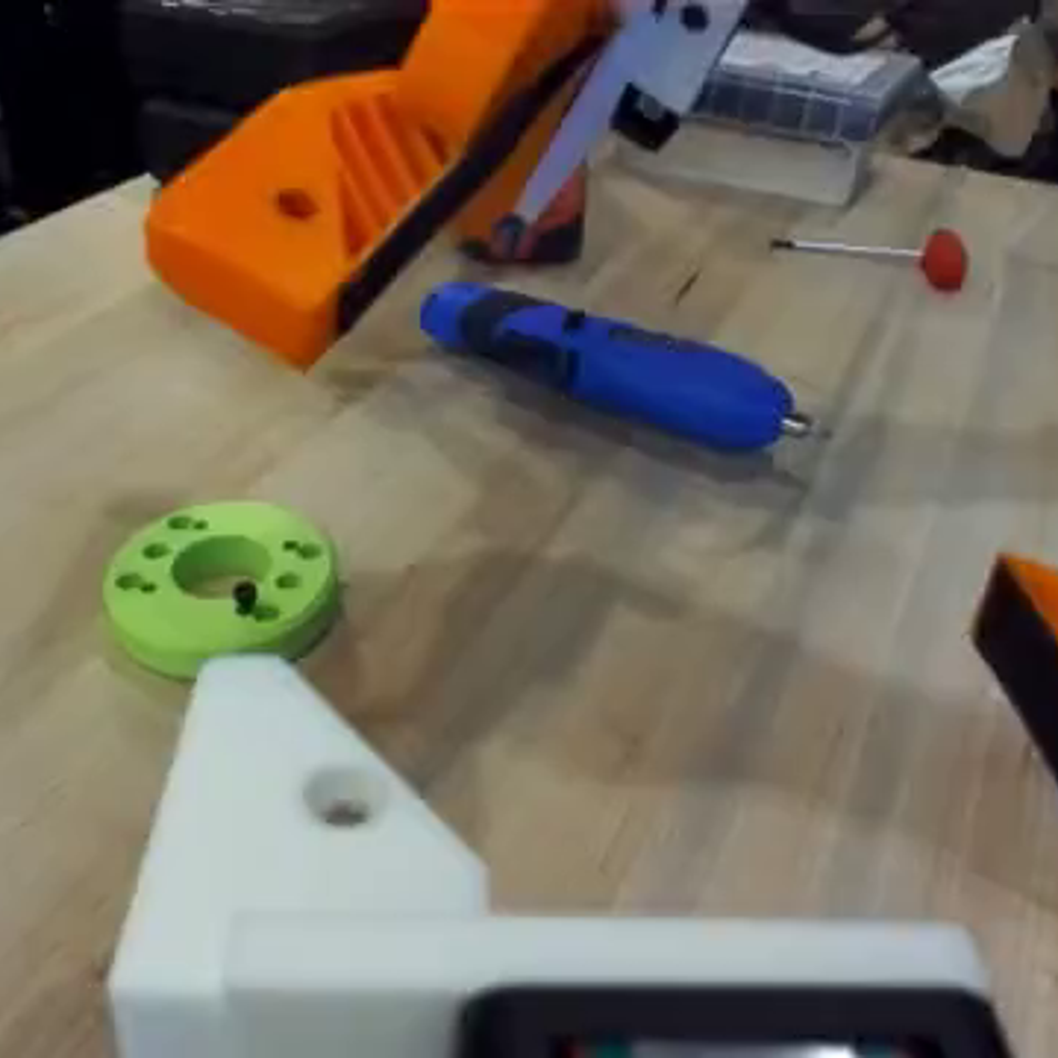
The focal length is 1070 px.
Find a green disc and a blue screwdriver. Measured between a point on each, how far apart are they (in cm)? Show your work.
Green disc: at (218, 574), depth ≈ 43.5 cm
Blue screwdriver: at (656, 380), depth ≈ 51.5 cm
Difference in the image plane ≈ 21.1 cm
Depth difference = 51.5 - 43.5 = 8.0 cm
Distance = √(difference in the image plane² + depth difference²) = √(21.1² + 8.0²) = 22.6 cm
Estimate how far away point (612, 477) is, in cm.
50.8
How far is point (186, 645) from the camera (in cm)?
38.2
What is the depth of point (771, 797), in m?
0.360
